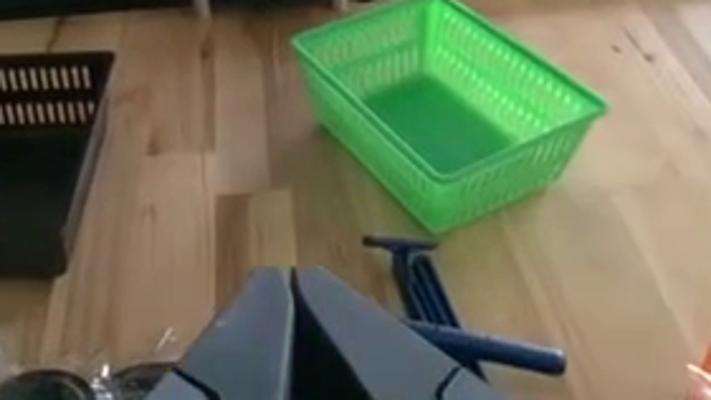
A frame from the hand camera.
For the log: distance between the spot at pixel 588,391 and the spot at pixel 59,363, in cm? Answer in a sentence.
It comes to 24.5 cm.

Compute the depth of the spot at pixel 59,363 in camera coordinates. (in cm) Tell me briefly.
About 38.5 cm from the camera.

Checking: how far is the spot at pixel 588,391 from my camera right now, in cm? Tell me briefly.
Around 39.1 cm.

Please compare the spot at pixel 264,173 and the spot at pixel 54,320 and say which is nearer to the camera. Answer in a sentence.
The spot at pixel 54,320 is nearer the lens.

